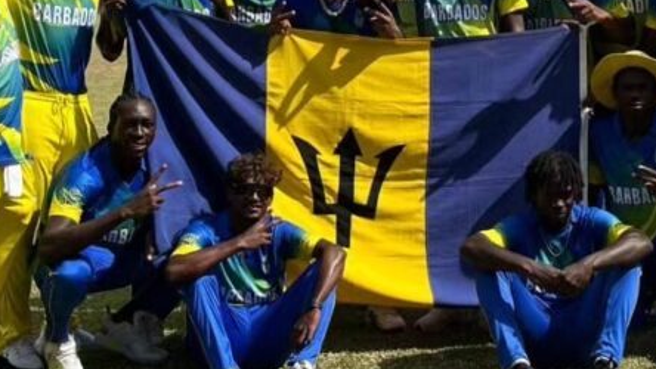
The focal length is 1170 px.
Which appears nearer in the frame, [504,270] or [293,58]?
[504,270]

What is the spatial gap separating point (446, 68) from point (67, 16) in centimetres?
203

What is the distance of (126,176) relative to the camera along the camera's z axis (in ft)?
20.2

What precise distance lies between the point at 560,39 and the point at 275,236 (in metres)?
1.90

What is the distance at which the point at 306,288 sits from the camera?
567 cm

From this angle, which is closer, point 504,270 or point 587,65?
point 504,270

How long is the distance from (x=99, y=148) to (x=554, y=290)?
2.46 meters

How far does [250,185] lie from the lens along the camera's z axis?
5757 mm

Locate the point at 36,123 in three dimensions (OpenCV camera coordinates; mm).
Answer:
(-1489, -320, 6192)

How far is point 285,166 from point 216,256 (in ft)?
3.46

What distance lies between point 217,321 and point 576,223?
176 cm

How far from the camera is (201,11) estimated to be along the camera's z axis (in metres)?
6.67

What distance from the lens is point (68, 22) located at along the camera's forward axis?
619 centimetres

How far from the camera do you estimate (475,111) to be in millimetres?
6482

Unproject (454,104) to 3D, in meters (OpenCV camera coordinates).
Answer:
(0.70, -0.45, 6.51)

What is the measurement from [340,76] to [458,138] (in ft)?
2.44

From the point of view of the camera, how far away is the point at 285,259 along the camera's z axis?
5.91 metres

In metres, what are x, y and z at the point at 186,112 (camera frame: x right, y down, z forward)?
(-0.75, -0.39, 6.39)

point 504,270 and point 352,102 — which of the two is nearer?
point 504,270

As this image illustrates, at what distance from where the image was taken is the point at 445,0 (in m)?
6.51

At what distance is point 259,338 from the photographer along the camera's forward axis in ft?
19.0
